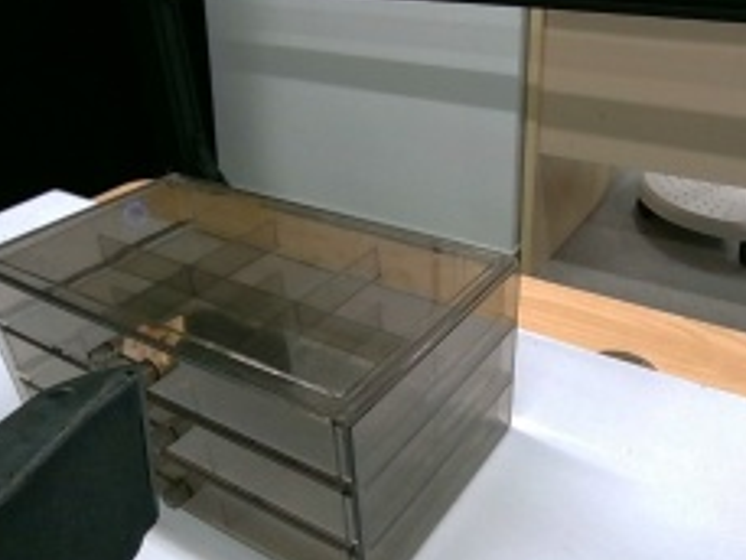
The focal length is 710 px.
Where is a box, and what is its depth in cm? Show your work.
Position in the image: (311, 323)
Edge pixels: (51, 225), (482, 454)
Size in the image = sqrt((482 - 51)**2 + (454 - 225)**2) = 488 px
Actual size ~ 25.0 cm
Depth = focal length * actual size / size in the image = 710 * 25.0 / 488 = 36.4 cm
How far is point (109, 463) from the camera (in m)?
0.081
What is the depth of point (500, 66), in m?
1.449
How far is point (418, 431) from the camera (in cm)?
27.9
